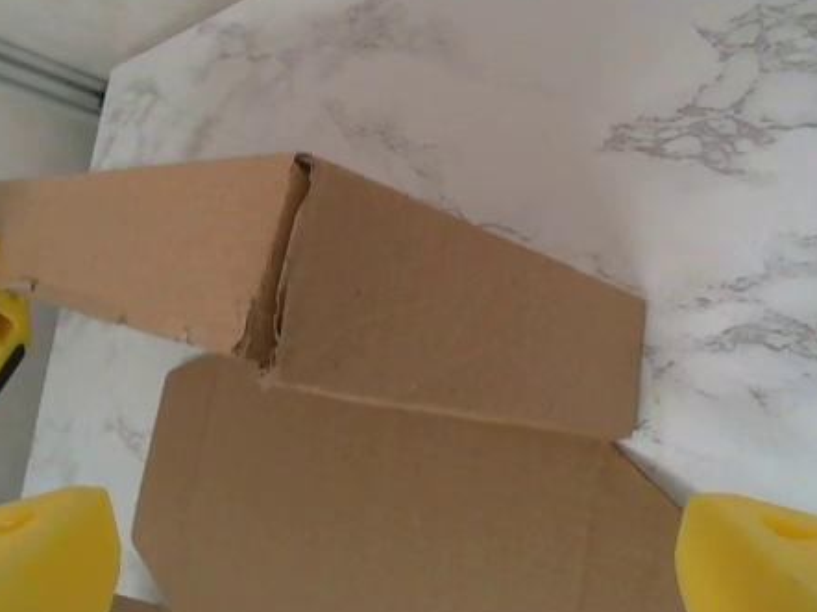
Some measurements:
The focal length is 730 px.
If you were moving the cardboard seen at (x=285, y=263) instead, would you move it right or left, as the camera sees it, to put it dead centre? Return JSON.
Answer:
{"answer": "right"}
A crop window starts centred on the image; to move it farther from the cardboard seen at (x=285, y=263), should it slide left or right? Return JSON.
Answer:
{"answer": "right"}
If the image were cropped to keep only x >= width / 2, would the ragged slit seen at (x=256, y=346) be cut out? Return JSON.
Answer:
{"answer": "yes"}
